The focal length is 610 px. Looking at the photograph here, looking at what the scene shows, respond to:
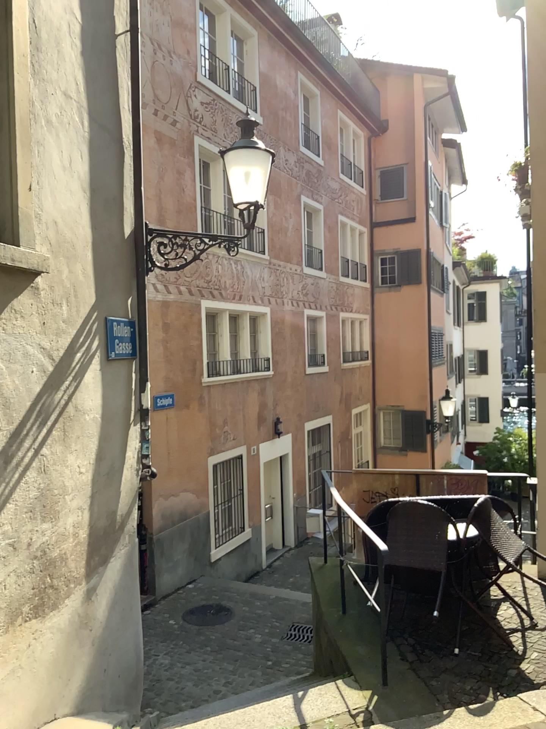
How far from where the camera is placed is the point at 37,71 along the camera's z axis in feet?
11.5

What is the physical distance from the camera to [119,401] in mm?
4562

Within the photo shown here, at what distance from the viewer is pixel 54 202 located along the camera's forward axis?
361 cm

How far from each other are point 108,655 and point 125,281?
2820mm

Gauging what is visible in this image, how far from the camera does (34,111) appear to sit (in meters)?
3.46

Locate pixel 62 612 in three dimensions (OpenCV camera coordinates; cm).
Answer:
(-130, 153, 371)

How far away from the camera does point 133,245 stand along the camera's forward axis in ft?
15.7

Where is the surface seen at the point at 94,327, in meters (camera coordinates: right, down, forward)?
(-1.23, -0.24, 4.13)

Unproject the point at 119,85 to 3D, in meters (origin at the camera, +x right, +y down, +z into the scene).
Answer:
(-1.19, -2.12, 4.66)

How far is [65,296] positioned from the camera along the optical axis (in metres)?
3.73

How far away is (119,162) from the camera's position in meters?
4.61

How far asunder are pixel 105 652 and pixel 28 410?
7.24 feet

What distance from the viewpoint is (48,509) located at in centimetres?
355

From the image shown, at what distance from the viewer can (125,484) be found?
4695mm

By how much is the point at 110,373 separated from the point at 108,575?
1482 mm
